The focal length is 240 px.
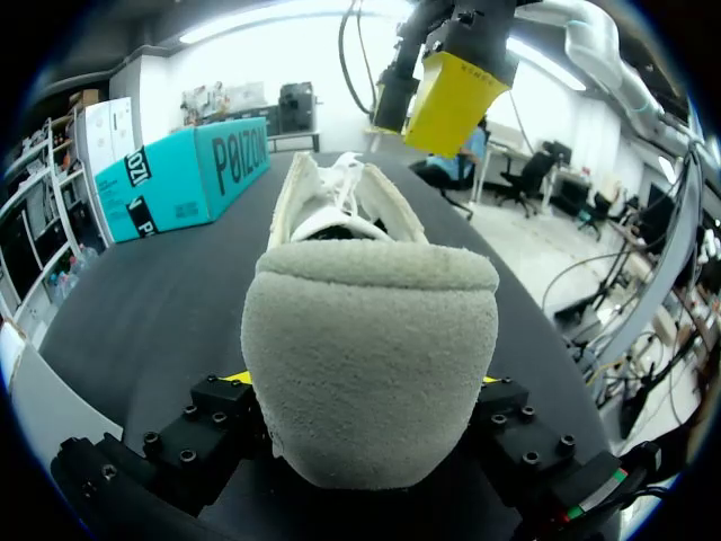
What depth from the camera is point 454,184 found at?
1.870 meters

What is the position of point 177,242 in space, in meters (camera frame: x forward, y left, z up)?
(0.273, 0.275, 0.051)

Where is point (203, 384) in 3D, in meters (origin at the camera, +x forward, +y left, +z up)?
(0.066, 0.058, -0.039)

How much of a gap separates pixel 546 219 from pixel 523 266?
1.797 metres

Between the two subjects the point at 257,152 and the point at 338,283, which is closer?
the point at 338,283

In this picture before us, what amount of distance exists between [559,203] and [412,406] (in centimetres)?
451.0

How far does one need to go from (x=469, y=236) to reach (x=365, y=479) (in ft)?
0.996

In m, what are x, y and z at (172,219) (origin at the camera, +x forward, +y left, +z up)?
(0.291, 0.312, 0.096)

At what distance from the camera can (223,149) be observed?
1.043ft

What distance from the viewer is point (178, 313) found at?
17.0 cm

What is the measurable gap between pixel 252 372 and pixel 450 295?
56 mm

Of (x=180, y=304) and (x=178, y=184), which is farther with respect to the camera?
(x=178, y=184)

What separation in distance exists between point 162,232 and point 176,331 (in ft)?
0.893

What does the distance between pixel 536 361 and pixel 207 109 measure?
367.2 centimetres

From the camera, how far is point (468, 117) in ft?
0.207

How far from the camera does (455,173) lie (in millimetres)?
1806

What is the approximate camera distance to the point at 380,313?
5.0cm

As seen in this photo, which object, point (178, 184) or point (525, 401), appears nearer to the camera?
point (525, 401)

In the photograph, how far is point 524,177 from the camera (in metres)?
2.321

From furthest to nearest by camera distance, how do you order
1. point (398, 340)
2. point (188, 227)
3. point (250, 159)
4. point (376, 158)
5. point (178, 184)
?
point (376, 158) → point (250, 159) → point (188, 227) → point (178, 184) → point (398, 340)

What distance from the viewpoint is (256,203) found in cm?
37.4

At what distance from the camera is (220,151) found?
0.308 m

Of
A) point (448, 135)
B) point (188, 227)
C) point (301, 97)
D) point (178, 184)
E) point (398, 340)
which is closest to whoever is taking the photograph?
point (398, 340)
